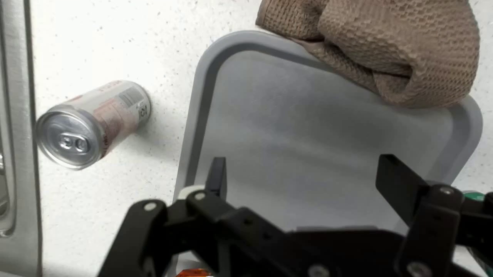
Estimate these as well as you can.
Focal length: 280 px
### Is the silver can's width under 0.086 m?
yes

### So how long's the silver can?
roughly 0.114 m

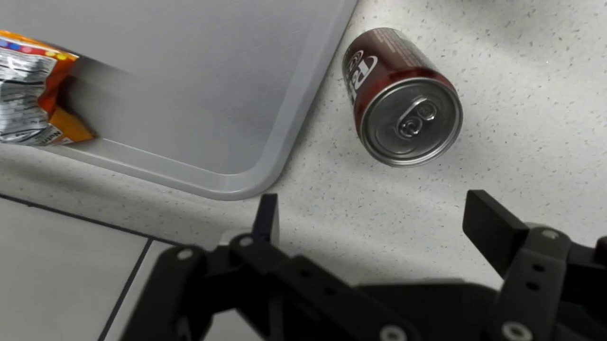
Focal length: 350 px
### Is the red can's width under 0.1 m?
yes

